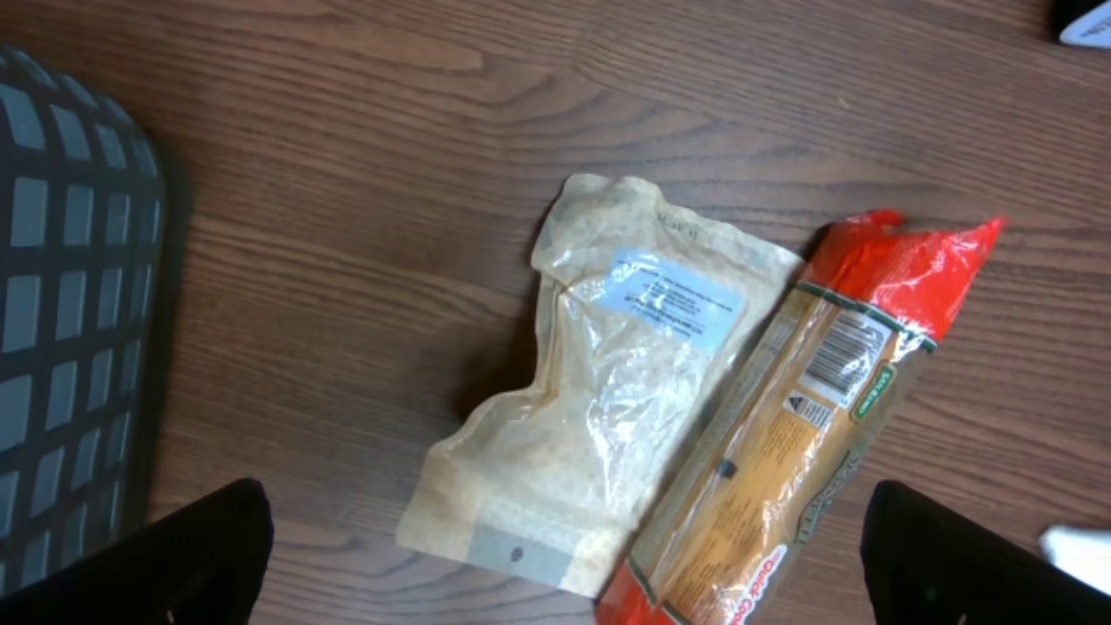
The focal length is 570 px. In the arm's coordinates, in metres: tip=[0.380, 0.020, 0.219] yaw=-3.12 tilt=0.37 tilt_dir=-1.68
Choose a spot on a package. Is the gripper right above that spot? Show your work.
Package: pixel (865, 315)
Where the gripper would land: (536, 342)
Gap right in the picture ≈ 0.159 m
Gap up in the picture ≈ 0.019 m
Picture right, in the arm's axes = (cos(yaw), sin(yaw)) = (cos(-3.12), sin(-3.12)) = (-1.000, -0.022)
Picture up, in the arm's axes = (-sin(yaw), cos(yaw)) = (0.022, -1.000)
Move = gap right · picture right + gap up · picture up = 0.159 · (-1.000, -0.022) + 0.019 · (0.022, -1.000) = (-0.159, -0.022) m
New position = tip + move = (0.380, 0.020) + (-0.159, -0.022) = (0.221, -0.002) m
Length of the move = √((-0.159)² + (-0.022)²) = 0.161 m
Lined up (within 0.02 m)? 0.161 ≥ 0.02, so no
